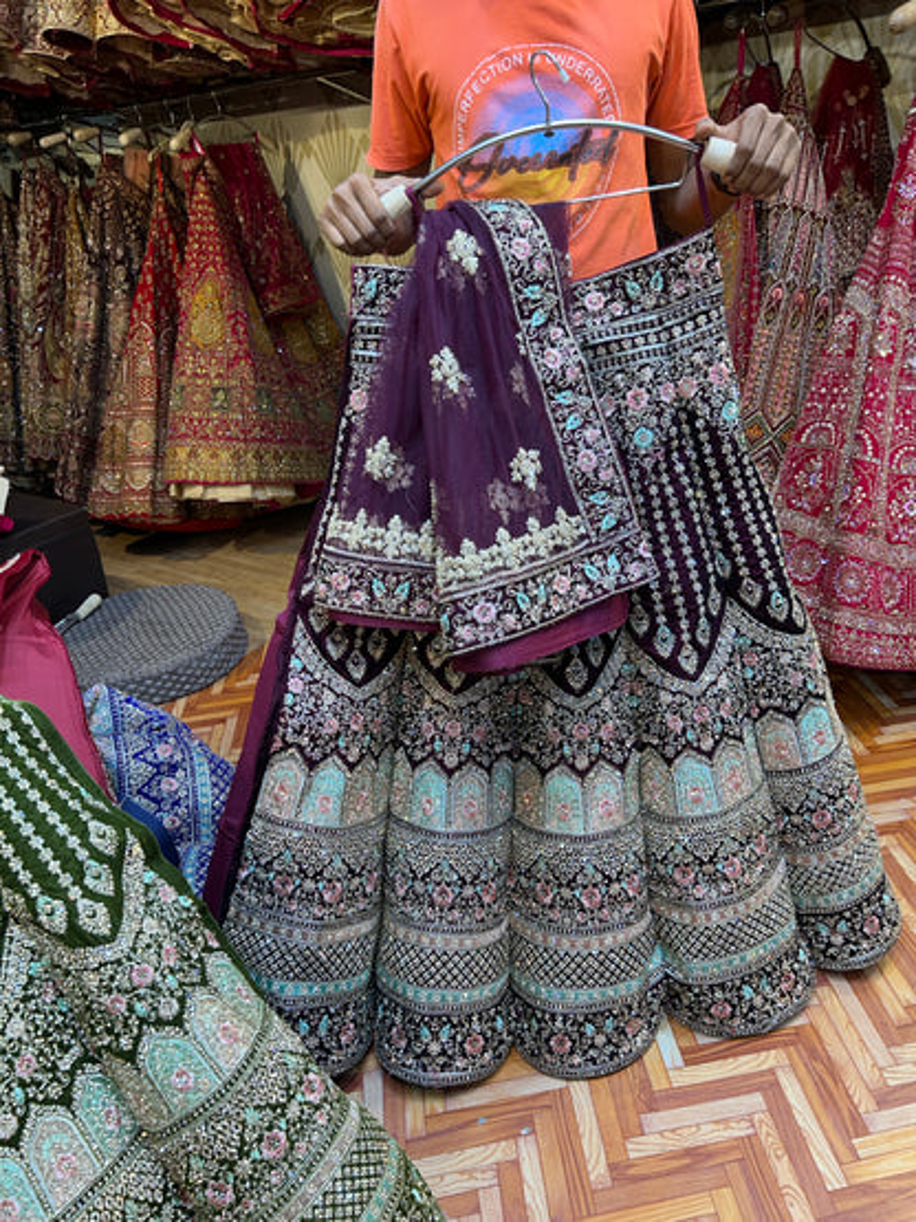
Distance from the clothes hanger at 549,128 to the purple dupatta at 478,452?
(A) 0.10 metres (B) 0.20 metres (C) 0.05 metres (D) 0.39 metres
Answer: D
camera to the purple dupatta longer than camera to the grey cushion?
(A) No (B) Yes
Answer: A
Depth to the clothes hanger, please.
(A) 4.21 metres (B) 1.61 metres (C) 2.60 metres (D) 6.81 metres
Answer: B
